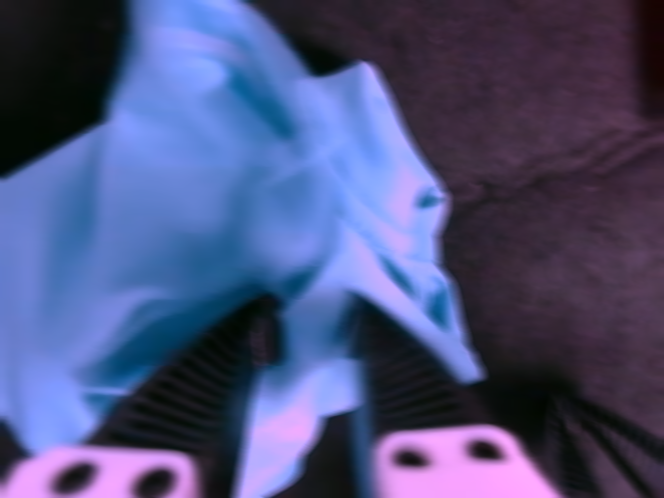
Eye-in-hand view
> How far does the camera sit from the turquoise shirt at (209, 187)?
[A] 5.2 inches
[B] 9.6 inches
A
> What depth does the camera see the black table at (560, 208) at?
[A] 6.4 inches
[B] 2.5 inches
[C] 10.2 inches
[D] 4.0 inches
A
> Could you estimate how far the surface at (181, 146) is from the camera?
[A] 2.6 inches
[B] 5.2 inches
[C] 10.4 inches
B
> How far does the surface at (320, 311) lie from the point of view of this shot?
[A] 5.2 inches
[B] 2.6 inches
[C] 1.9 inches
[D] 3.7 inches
A
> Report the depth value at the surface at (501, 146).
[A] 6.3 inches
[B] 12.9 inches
A
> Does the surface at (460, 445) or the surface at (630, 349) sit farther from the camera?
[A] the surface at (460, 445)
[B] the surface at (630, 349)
B
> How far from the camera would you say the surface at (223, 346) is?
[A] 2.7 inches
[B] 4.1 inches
B
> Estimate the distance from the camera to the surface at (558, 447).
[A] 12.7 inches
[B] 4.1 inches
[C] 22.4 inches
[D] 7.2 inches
D
